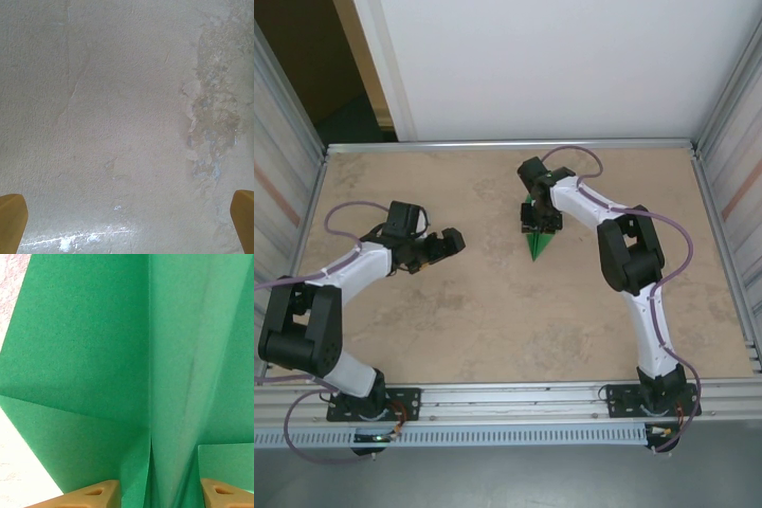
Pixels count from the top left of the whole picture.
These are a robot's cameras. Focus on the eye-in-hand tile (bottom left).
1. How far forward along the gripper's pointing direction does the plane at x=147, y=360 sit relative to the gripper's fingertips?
Around 0.022 m.
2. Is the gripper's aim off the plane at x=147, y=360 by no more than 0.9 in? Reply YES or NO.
NO.
